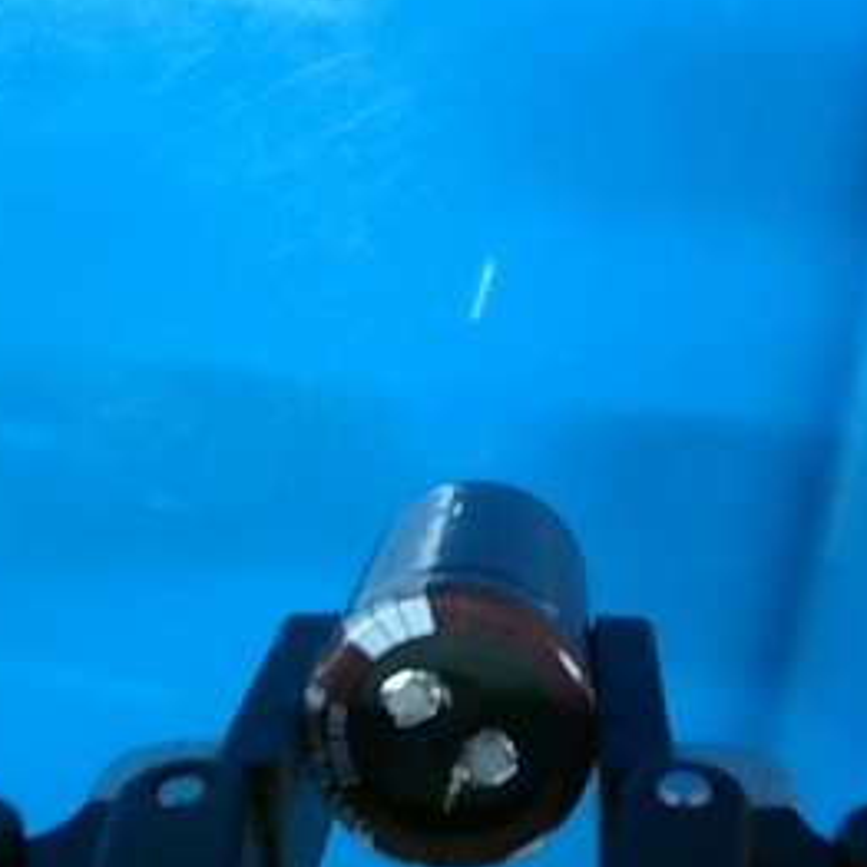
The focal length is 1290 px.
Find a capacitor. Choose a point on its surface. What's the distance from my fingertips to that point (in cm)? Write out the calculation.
Where the fingertips would meet: pixel (462, 737), depth: about 16.4 cm
Capacitor: pixel (448, 699), depth: about 13.4 cm
Ahead = object depth - fingertip depth = 13.4 - 16.4 = -3.0 cm
Right of the fingertips: about 0.0 cm
Down from the fingertips: about -1.5 cm
Distance = sqrt(ahead^2 + right^2 + down^2) = sqrt((-3.0)^2 + 0.0^2 + (-1.5)^2) = 3.4 cm
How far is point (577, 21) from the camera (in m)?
0.211
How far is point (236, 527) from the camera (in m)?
0.230
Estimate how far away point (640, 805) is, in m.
0.116
